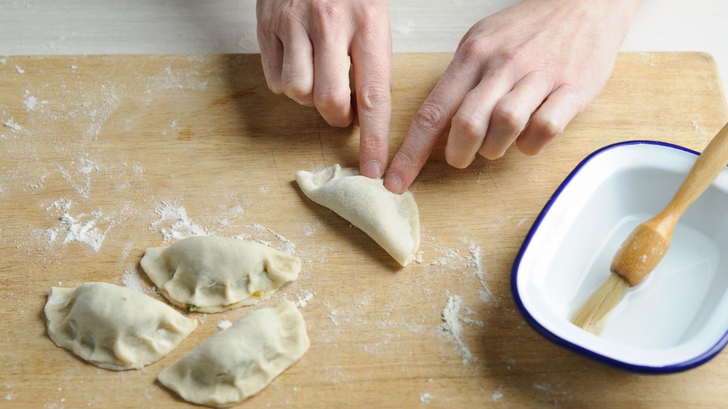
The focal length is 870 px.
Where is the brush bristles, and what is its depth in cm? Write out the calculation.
Pixel: (600, 304)
Edge pixels: (581, 327), (622, 278)
Size in pixels = √((622 - 581)² + (327 - 278)²) = 64 px
True size ≈ 3.3 cm
Depth = focal length × true size / size in pixels = 870 × 3.3 / 64 = 44.9 cm
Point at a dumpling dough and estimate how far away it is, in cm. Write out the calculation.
Pixel: (218, 272)
Edge pixels: (144, 271), (300, 271)
Size in pixels = 300 - 144 = 156 px
True size ≈ 8.5 cm
Depth = focal length × true size / size in pixels = 870 × 8.5 / 156 = 47.4 cm
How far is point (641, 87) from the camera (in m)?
0.57
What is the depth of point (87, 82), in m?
0.57
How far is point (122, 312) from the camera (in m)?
0.45
